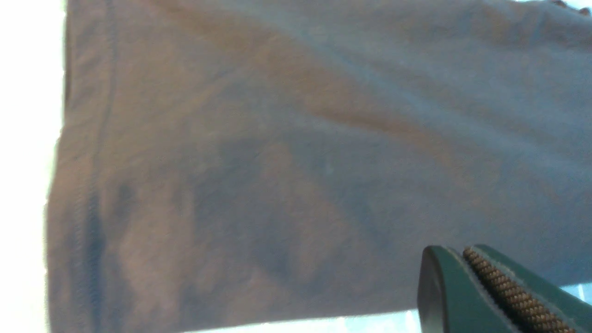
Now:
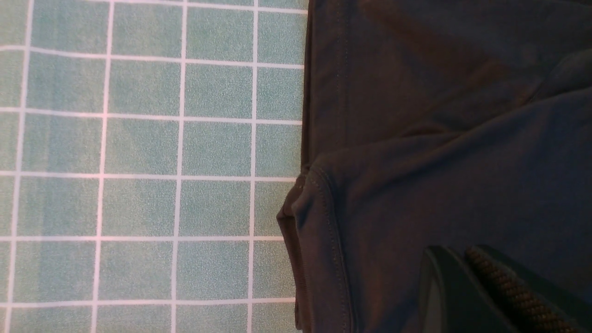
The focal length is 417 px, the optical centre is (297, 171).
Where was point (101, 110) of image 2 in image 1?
out of view
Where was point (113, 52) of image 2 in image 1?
out of view
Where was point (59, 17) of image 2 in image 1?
out of view
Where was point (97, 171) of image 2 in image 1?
out of view
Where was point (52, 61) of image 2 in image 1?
out of view
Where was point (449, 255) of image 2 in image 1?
on the gripper
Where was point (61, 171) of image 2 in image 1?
out of view
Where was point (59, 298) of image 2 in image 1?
out of view
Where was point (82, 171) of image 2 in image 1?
out of view
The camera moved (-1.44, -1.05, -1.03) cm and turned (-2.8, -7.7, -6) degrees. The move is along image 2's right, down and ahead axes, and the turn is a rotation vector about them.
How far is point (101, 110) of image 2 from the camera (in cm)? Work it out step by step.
In image 1: out of view, so can't triangulate
Depth by eye ≈ 27.3 cm
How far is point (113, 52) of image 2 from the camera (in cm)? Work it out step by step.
In image 1: out of view, so can't triangulate
Depth by eye ≈ 27.7 cm
